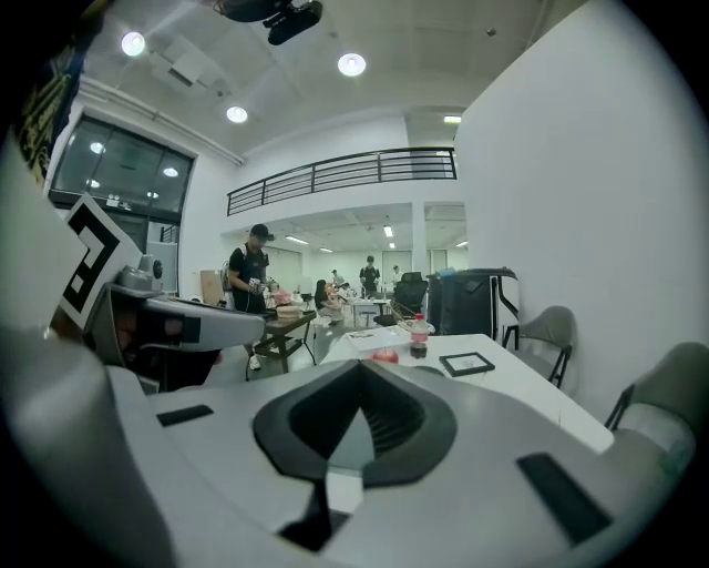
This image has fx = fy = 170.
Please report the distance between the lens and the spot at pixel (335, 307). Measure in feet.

~11.6 feet

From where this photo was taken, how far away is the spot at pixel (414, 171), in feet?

~9.5 feet

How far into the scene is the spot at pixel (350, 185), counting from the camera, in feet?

~10.2 feet

